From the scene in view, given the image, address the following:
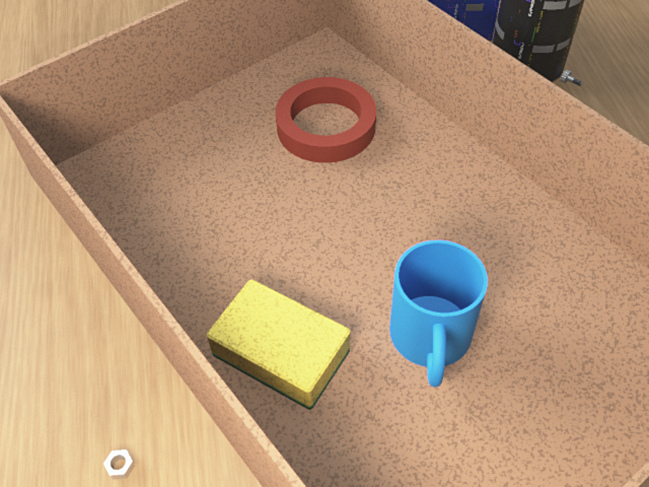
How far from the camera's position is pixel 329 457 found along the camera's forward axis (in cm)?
56.5

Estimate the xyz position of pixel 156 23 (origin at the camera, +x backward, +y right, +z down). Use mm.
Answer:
(-730, -170, -223)

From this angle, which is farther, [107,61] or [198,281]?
[107,61]

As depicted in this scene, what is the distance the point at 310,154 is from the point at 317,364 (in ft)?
0.846

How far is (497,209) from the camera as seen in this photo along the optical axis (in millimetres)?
712

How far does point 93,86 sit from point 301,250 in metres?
0.272

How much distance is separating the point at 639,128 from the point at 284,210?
1.302ft

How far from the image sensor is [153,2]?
3.080ft

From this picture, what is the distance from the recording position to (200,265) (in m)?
0.679

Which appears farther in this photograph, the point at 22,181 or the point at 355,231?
the point at 22,181

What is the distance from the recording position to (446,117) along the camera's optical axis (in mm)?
793

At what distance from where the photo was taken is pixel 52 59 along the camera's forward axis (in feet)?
2.246

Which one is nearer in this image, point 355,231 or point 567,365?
point 567,365

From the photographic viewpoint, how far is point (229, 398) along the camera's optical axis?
470 millimetres

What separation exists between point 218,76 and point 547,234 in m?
0.408

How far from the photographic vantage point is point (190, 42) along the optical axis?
2.534 ft

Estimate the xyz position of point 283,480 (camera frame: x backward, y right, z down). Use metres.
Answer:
(-0.453, -0.026, 0.149)
